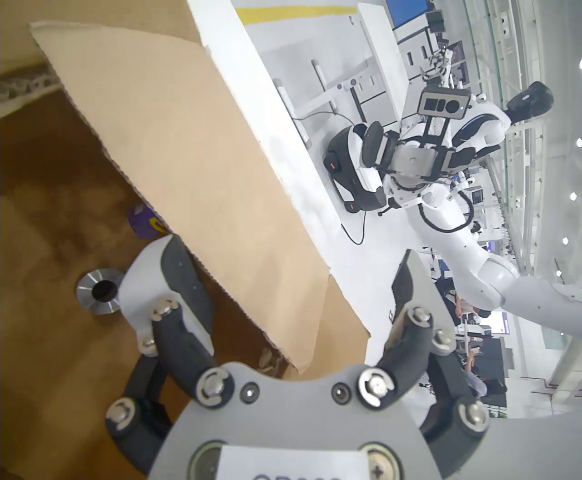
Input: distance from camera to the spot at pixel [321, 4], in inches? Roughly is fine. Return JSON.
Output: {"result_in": 83}
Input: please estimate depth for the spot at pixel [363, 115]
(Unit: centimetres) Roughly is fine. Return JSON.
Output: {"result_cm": 253}
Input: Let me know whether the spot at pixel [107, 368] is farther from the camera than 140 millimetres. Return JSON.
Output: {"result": true}
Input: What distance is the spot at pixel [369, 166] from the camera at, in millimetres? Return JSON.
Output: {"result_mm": 299}
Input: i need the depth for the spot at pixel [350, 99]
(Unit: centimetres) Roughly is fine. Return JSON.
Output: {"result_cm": 234}
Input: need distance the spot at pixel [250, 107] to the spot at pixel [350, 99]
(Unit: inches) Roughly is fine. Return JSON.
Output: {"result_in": 96}
